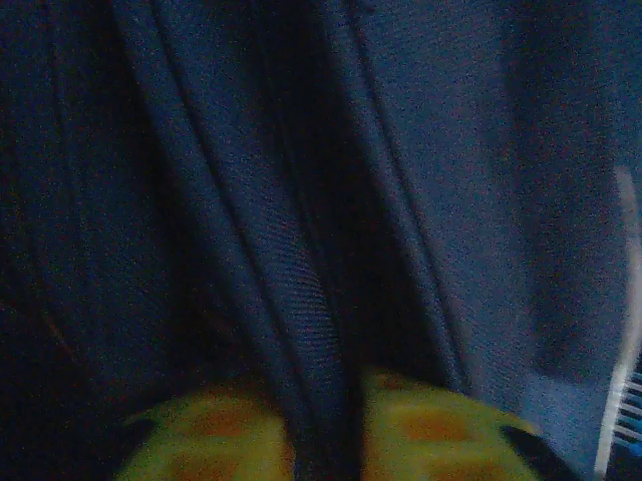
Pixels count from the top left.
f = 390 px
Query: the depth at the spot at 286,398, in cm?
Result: 6.9 cm
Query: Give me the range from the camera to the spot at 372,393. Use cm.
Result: 7.3 cm
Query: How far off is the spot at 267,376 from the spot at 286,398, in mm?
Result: 5 mm
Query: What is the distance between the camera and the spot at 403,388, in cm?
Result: 7.4 cm
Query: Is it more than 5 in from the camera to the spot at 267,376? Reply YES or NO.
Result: NO
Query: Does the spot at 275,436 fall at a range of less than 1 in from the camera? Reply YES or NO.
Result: NO
